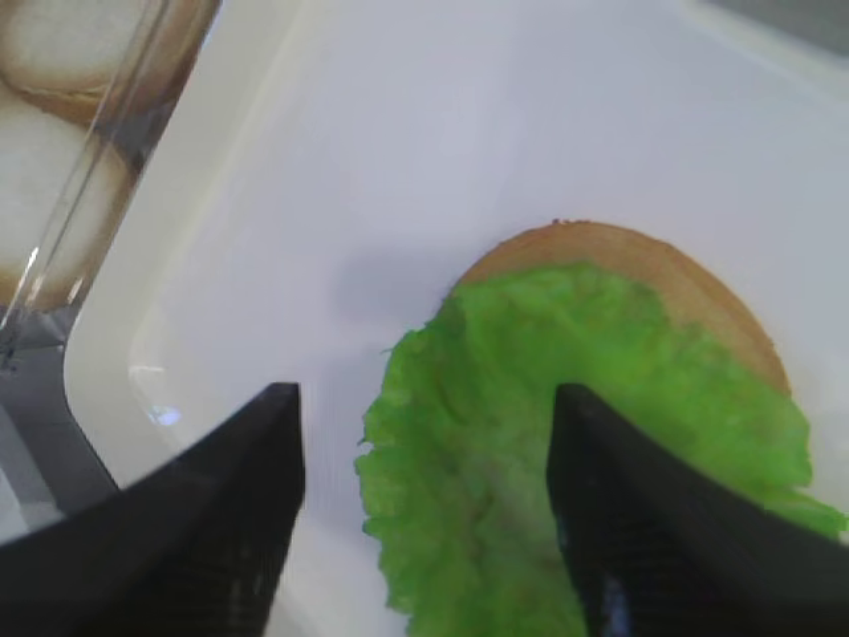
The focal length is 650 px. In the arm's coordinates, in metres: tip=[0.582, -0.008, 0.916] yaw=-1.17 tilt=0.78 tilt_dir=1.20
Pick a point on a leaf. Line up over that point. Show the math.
Leaf: at (507, 412)
Where the gripper would land: (542, 419)
Offset right in the picture ≈ -0.009 m
Offset up in the picture ≈ 0.002 m
Picture right, in the arm's axes = (cos(yaw), sin(yaw)) = (cos(-1.17), sin(-1.17)) = (0.390, -0.921)
Picture up, in the arm's axes = (-sin(yaw), cos(yaw)) = (0.921, 0.390)
Move = offset right * picture right + offset up * picture up = -0.009 * (0.390, -0.921) + 0.002 * (0.921, 0.390) = (-0.002, 0.009) m
Target = tip + move = (0.582, -0.008) + (-0.002, 0.009) = (0.580, 0.001) m
Distance to move = sqrt((-0.002)^2 + 0.009^2) = 0.009 m
Lined up already (within 0.02 m)? 0.009 < 0.02, so yes
